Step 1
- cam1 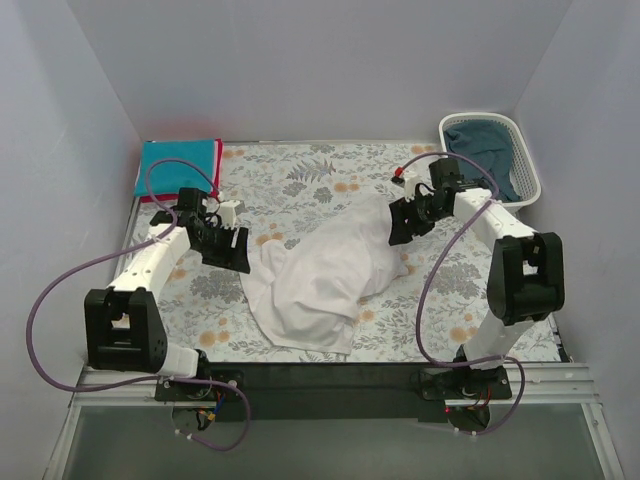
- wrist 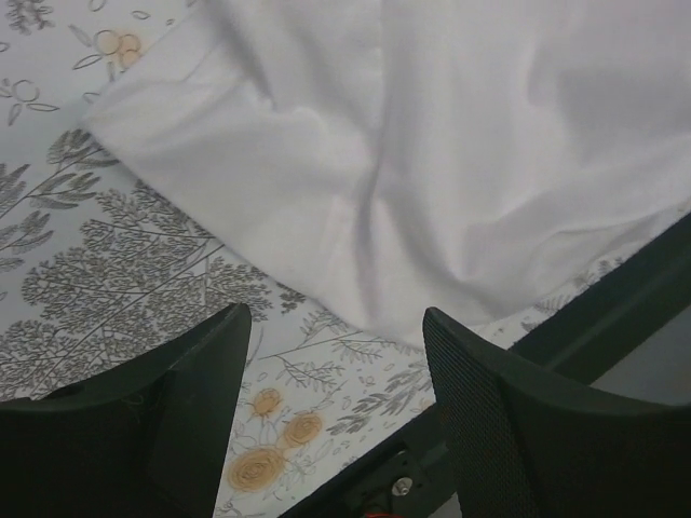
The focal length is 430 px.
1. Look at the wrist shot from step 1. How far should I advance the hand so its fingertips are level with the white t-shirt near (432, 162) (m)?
0.123 m
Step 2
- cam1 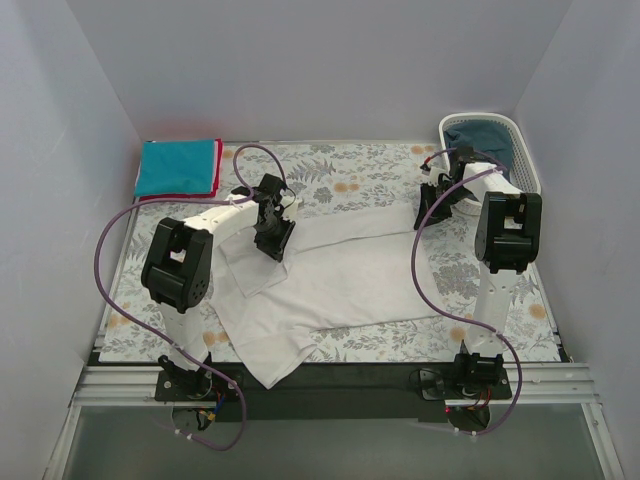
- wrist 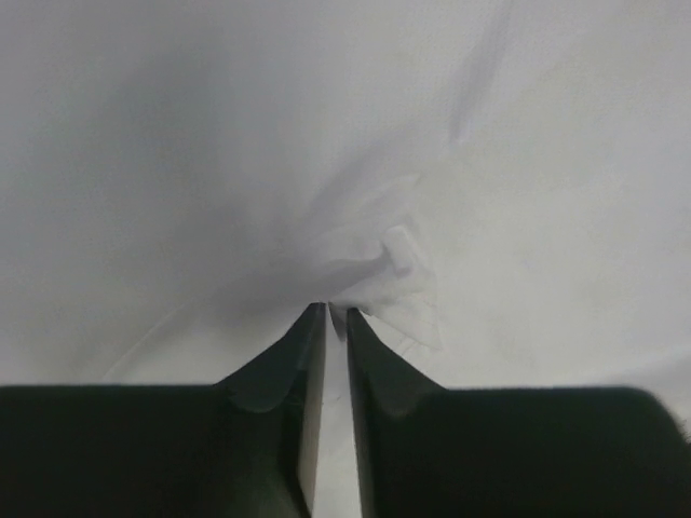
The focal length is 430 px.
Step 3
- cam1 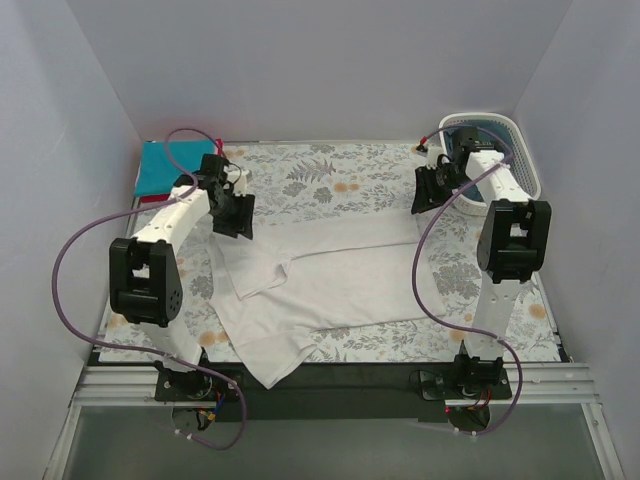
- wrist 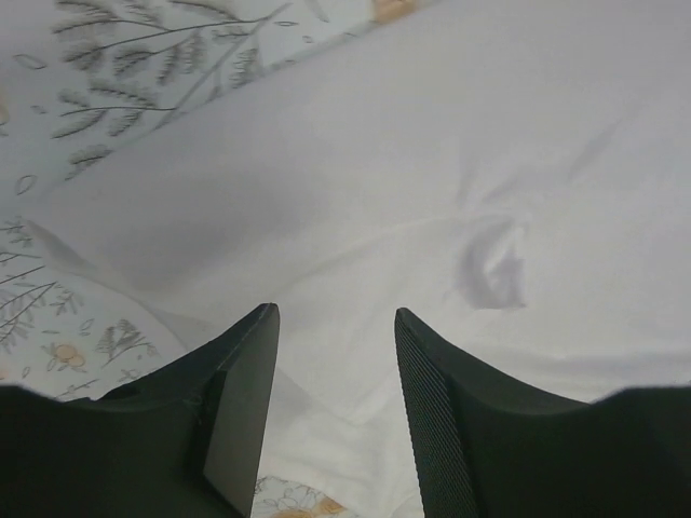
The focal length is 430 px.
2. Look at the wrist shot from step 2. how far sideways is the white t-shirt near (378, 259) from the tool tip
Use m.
Right 0.016 m
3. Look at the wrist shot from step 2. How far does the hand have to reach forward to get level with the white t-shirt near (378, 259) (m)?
0.019 m
